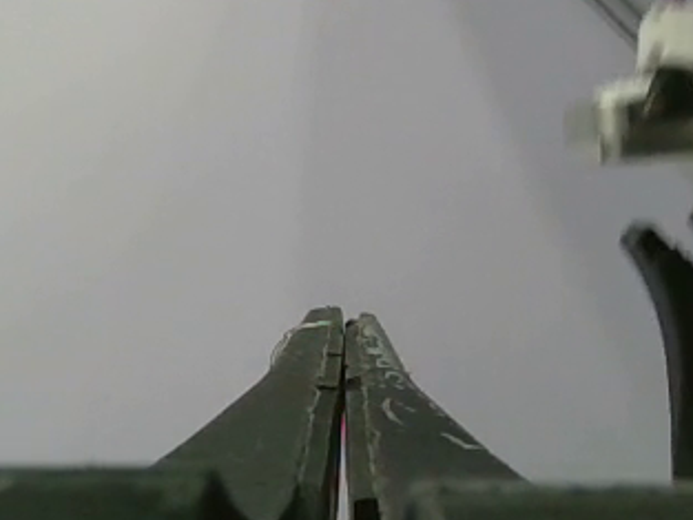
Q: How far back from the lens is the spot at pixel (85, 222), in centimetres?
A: About 73.7 centimetres.
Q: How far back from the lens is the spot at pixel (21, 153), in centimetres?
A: About 73.0 centimetres.
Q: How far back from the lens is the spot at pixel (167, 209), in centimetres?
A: About 76.5 centimetres.
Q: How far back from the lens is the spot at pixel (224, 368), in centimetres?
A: About 75.5 centimetres.
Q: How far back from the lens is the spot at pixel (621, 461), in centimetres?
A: About 88.2 centimetres.
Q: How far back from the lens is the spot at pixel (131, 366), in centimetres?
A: About 72.7 centimetres.
